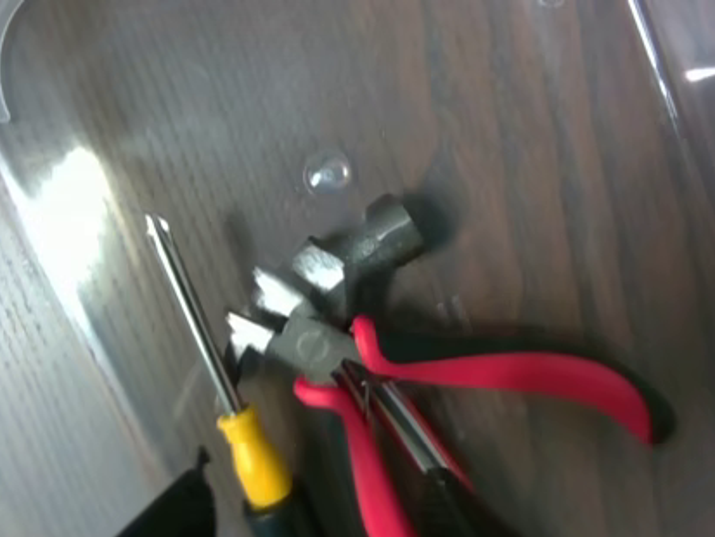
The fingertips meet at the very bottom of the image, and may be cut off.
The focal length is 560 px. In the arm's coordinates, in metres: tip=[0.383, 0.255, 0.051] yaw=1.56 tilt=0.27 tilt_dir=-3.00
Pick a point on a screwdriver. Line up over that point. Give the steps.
Screwdriver: at (279, 513)
Going straight down, the gripper lands at: (323, 416)
Gap right in the picture ≈ -0.012 m
Gap up in the picture ≈ -0.027 m
Picture right, in the arm's axes = (cos(yaw), sin(yaw)) = (cos(1.56), sin(1.56)) = (0.011, 1.000)
Picture up, in the arm's axes = (-sin(yaw), cos(yaw)) = (-1.000, 0.011)
Move = gap right * picture right + gap up * picture up = -0.012 * (0.011, 1.000) + (-0.027) * (-1.000, 0.011) = (0.027, -0.012) m
New position = tip + move = (0.383, 0.255) + (0.027, -0.012) = (0.410, 0.243) m
Length of the move = sqrt(0.027^2 + (-0.012)^2) = 0.030 m
Lined up already (within 0.02 m)? 0.030 >= 0.02, so no
